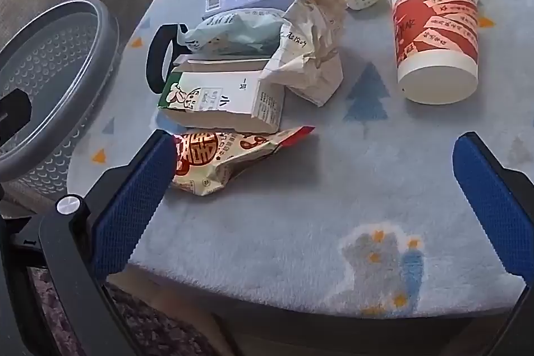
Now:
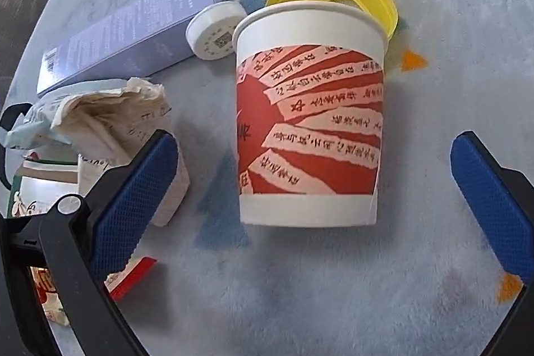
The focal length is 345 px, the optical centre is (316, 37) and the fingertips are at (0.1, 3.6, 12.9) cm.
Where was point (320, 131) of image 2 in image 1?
[455, 21]
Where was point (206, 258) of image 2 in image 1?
[353, 128]
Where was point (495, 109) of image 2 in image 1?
out of view
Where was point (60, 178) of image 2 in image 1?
[237, 68]
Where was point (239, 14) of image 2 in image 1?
out of view
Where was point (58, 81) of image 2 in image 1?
[231, 7]
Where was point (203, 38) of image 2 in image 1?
out of view
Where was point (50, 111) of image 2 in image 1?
[247, 14]
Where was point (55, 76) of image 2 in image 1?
[223, 5]
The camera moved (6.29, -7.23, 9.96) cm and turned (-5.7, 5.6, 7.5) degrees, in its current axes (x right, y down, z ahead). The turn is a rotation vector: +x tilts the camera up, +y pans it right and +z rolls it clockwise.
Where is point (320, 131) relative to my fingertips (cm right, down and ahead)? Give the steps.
In image 1: (455, 21)
Lens distortion: small
Corrected for the turn = (455, 21) rotated by (5.7, -5.6, -7.5) degrees = (413, -28)
Disparity in y = -28 - 131 = -159 px
Pixels from centre = -28 - 37 = -65 px
Depth = (focal length · move down - pixels from centre · move ahead) / disparity = (345 · (-7.23) - (-65) · 9.96) / (-159) = (-2494.35 - (-647.4)) / (-159) = -1846.95 / (-159) = 11.6 cm
Right of the camera = (x - centre x) · depth / focal length = (320 - 316) · 11.6 / 345 = 0.1 cm
Down from the camera = (y - centre y) · depth / focal length = (131 - 37) · 11.6 / 345 = 3.2 cm
From the fingertips = (right, down, depth) - fingertips = (0.1, 3.2, 11.6) - (0.1, 3.6, 12.9) = (0.0, -0.4, -1.3) cm
Between the fingers? yes
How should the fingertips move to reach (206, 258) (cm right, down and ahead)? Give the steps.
In image 1: (353, 128)
Lens distortion: too large to triangulate
Depth ≈ 13.8 cm
Right of the camera ≈ -5.4 cm
Down from the camera ≈ 10.8 cm
From the fingertips = (right, down, depth) - fingertips = (-5.4, 10.8, 13.8) - (0.1, 3.6, 12.9) = (-5.5, 7.2, 0.9) cm
Between the fingers? no
